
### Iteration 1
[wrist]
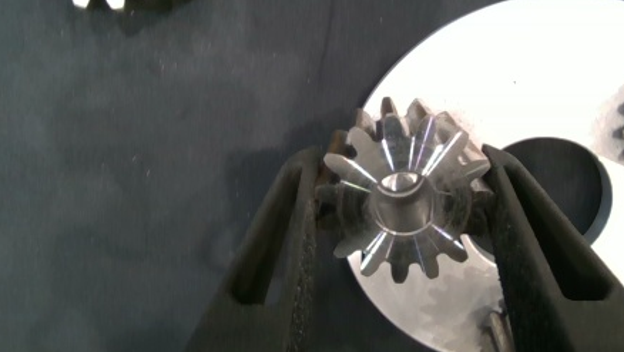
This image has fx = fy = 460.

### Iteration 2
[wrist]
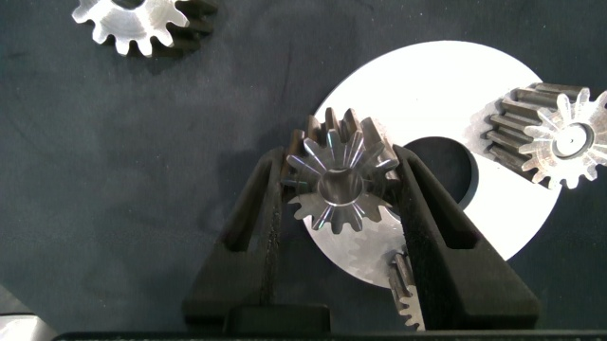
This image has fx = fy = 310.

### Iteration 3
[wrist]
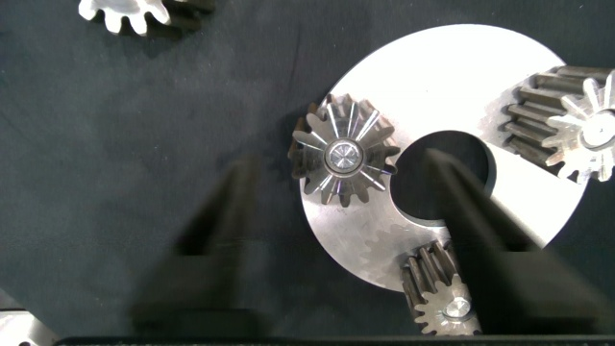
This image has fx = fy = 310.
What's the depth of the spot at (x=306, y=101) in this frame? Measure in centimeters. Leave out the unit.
14.7

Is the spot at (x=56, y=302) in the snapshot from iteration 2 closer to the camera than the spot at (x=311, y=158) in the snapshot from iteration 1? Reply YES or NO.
NO

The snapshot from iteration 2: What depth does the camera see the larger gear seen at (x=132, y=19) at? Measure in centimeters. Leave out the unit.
11.7

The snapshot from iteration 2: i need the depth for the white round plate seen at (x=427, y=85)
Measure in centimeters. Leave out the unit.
13.9

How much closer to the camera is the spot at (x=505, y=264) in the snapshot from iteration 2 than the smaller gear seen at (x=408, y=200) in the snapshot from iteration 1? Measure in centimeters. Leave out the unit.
3.3

